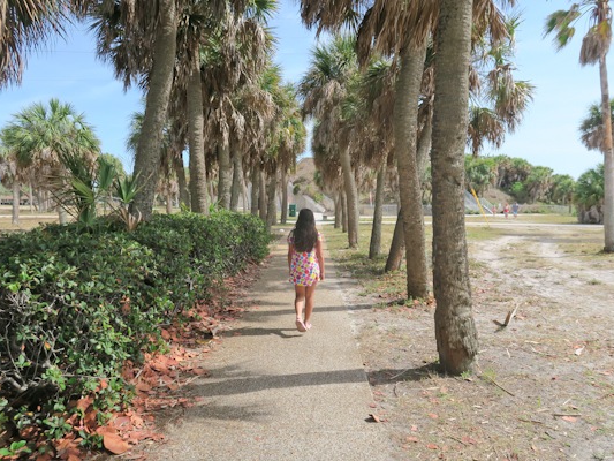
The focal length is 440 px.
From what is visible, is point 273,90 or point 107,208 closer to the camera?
point 107,208

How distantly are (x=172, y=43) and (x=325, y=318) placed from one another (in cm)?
536

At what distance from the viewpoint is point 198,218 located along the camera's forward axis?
8009 mm

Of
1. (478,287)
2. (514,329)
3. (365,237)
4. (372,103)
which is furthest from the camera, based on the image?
(365,237)

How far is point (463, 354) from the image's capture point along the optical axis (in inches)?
166

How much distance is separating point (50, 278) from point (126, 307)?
32.0 inches

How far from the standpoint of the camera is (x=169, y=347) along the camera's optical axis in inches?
186

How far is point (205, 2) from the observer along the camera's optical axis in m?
8.90

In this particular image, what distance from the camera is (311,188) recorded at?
79246 millimetres

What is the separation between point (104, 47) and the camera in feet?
30.7

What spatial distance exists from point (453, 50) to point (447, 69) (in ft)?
0.62

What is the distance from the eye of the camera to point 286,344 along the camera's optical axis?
5.22 metres

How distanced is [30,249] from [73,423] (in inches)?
47.6

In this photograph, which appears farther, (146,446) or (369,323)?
(369,323)

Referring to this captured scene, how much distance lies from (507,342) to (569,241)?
17.1m

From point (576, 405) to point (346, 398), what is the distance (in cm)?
193

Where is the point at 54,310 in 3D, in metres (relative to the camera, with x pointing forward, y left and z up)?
(2.66, 1.52, -0.48)

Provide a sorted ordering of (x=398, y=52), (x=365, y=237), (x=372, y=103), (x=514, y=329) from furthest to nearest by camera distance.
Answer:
(x=365, y=237) → (x=372, y=103) → (x=398, y=52) → (x=514, y=329)

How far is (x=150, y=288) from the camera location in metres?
4.00

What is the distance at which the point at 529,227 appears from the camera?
31.7 m

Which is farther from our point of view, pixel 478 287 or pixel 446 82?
pixel 478 287

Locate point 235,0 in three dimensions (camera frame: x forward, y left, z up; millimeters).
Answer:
(8603, 1391, 4481)

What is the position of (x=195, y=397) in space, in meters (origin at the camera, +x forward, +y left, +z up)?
(3.81, 0.96, -1.44)
